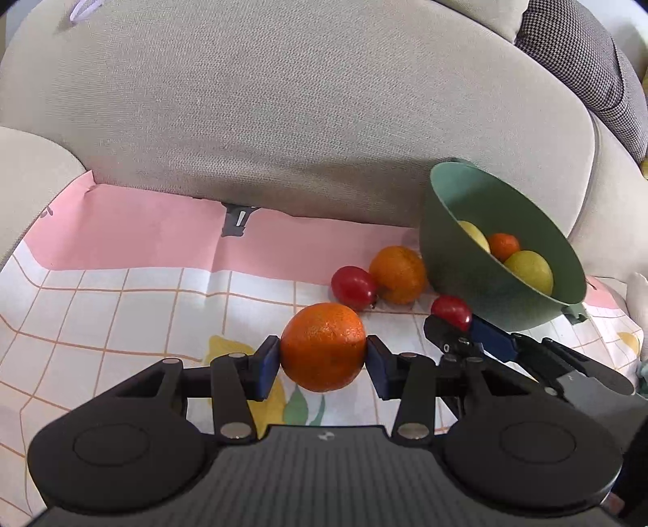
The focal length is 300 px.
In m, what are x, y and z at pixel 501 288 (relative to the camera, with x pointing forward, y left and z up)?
(0.195, -0.127, -0.012)

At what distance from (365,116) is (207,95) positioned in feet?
0.519

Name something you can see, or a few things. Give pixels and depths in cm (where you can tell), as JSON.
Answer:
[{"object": "checked cloth", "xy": [121, 307], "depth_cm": 17.5}, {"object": "beige sofa backrest", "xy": [304, 113], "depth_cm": 26.4}, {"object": "beige armrest", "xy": [28, 174]}]

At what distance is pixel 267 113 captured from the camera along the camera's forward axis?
0.258 m

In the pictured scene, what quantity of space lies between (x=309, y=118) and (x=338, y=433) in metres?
0.277

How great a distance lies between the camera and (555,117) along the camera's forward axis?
0.987 feet

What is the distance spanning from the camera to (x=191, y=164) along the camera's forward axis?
274 millimetres

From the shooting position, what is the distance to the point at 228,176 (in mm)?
287

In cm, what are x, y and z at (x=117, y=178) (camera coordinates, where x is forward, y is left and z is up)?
(27.2, 23.9, 10.5)

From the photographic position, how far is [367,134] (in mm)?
283

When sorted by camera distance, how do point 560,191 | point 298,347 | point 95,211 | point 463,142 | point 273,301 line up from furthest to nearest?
1. point 560,191
2. point 463,142
3. point 95,211
4. point 273,301
5. point 298,347

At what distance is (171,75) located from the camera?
22.1cm

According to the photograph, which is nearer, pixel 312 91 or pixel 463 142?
pixel 312 91

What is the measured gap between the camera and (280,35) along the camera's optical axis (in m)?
0.222

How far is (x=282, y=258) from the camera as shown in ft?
0.793

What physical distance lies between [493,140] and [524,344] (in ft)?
0.855

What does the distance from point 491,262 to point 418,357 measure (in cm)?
12.4
